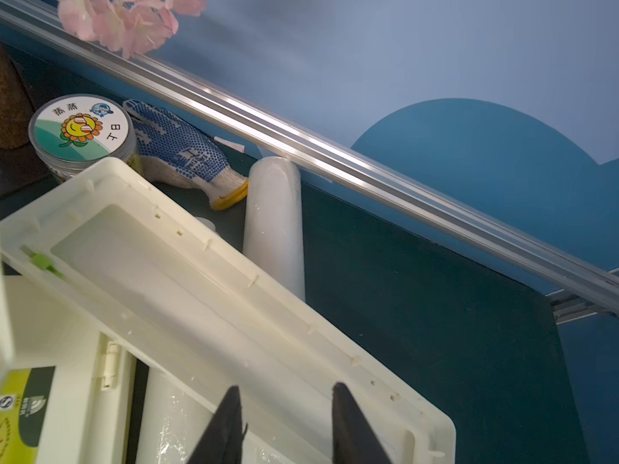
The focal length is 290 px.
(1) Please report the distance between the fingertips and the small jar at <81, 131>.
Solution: About 29.2 centimetres.
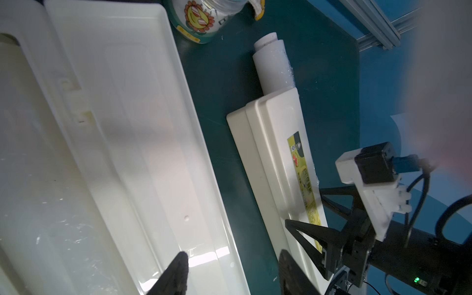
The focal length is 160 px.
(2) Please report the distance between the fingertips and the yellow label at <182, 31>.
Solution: About 24.8 centimetres.
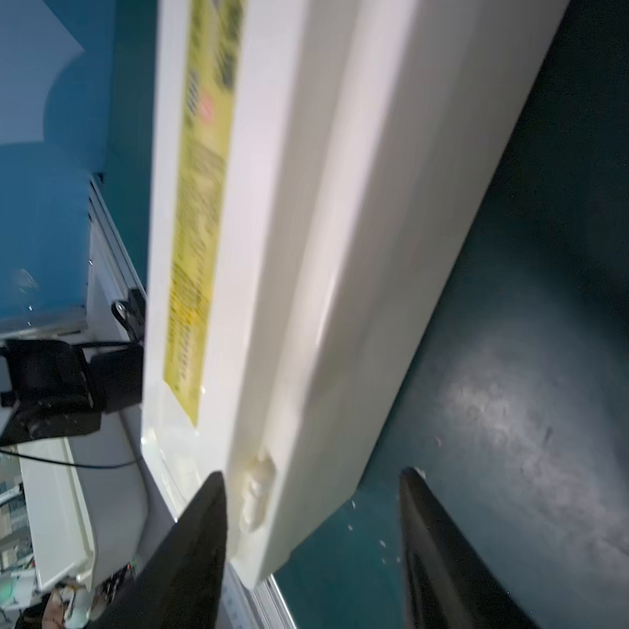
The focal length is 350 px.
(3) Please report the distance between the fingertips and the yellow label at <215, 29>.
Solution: About 11.6 centimetres.
